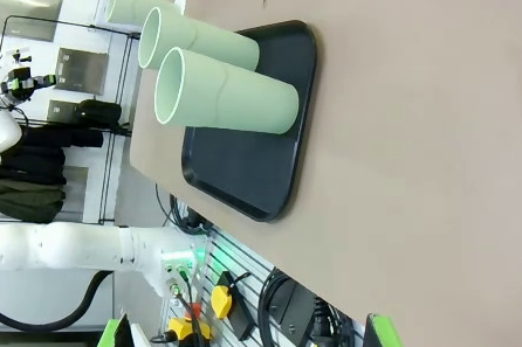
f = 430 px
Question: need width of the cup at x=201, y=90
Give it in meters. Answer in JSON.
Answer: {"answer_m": 0.072}

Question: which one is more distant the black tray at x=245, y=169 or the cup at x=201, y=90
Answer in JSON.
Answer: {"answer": "black tray"}

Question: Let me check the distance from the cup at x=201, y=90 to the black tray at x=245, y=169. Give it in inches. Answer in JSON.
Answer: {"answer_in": 7.8}

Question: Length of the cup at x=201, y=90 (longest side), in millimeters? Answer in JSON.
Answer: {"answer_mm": 171}

